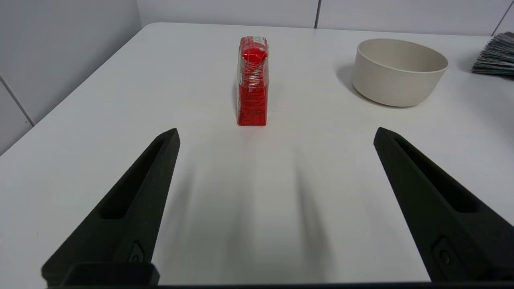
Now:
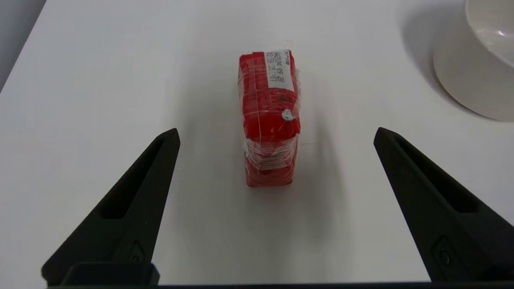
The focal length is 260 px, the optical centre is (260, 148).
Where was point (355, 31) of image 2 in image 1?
[311, 73]
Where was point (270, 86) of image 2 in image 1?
[255, 44]
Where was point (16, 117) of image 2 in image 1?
[96, 92]
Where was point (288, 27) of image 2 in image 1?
[271, 69]
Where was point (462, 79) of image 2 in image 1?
[366, 83]
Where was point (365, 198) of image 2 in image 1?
[312, 135]
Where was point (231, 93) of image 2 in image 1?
[233, 91]
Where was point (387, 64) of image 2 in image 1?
[329, 86]
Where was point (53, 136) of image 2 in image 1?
[118, 101]
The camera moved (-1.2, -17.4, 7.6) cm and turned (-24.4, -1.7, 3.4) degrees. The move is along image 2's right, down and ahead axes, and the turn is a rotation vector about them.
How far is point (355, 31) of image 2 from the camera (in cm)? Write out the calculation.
In image 1: (311, 73)
Lens distortion: small
Without the rotation = (311, 73) rotated by (24.4, 1.7, -3.4) degrees = (324, -80)
Disparity in y = -80 - 31 = -111 px
Pixels from centre = -80 - 148 = -228 px
Depth = (focal length * move down - pixels from centre * move ahead) / disparity = (260 * (-17.4) - (-228) * 7.6) / (-111) = (-4524 - (-1732.8)) / (-111) = -2791.2 / (-111) = 25.1 cm
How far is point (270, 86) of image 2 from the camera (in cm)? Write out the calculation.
In image 1: (255, 44)
Lens distortion: small
Without the rotation = (255, 44) rotated by (24.4, 1.7, -3.4) degrees = (250, -122)
Disparity in y = -122 - 86 = -208 px
Pixels from centre = -122 - 148 = -270 px
Depth = (focal length * move down - pixels from centre * move ahead) / disparity = (260 * (-17.4) - (-270) * 7.6) / (-208) = (-4524 - (-2052)) / (-208) = -2472 / (-208) = 11.9 cm
